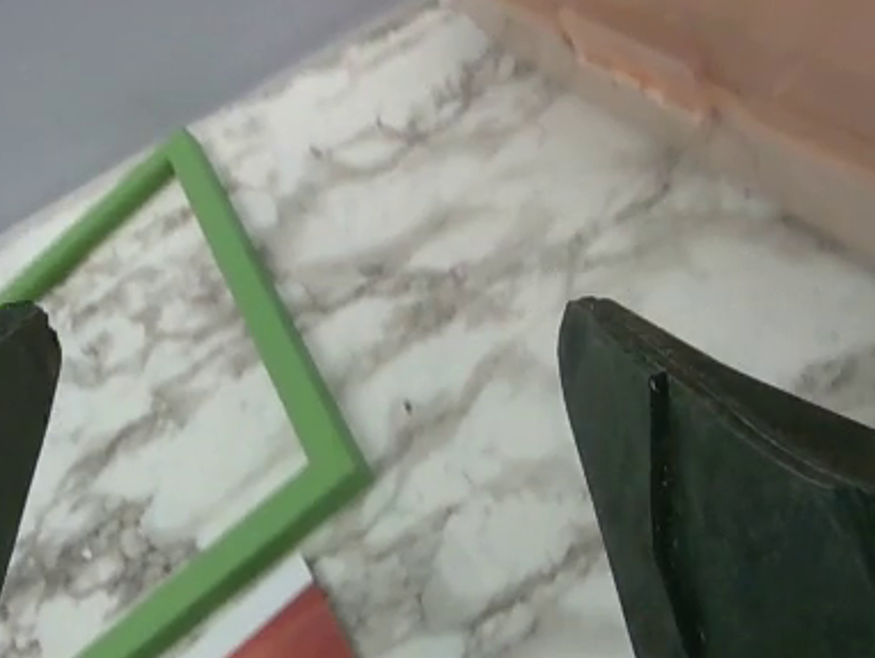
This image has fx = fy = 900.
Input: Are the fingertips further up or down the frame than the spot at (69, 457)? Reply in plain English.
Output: The fingertips are further up in the frame.
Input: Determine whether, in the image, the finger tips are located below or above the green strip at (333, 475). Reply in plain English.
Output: In the image, the finger tips are above the green strip at (333, 475).
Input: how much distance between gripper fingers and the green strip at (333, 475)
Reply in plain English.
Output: About 0.313 m from the green strip at (333, 475).
